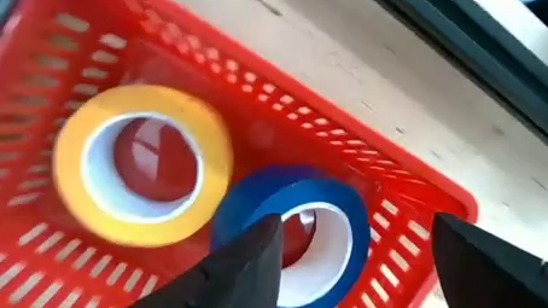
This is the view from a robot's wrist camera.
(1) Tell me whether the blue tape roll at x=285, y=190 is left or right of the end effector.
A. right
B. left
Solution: B.
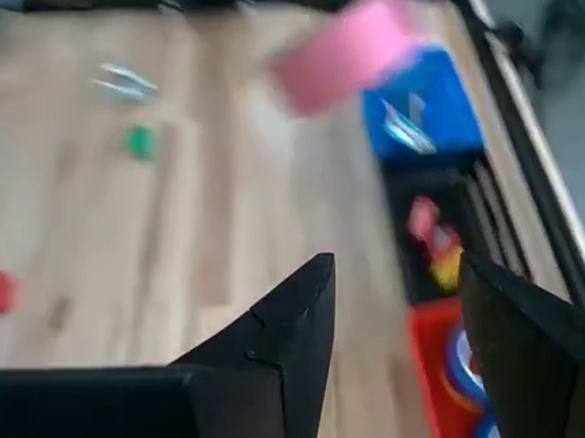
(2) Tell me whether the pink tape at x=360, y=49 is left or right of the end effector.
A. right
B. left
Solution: B.
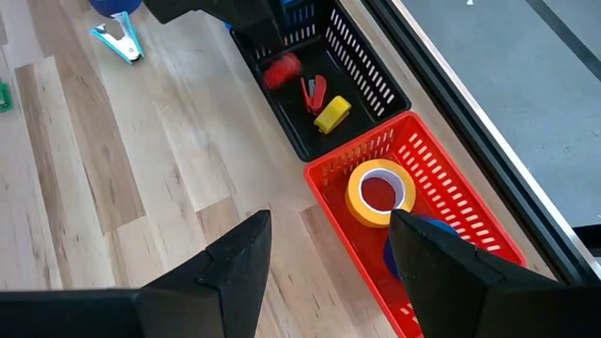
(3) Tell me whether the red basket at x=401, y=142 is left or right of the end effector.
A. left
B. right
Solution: B.
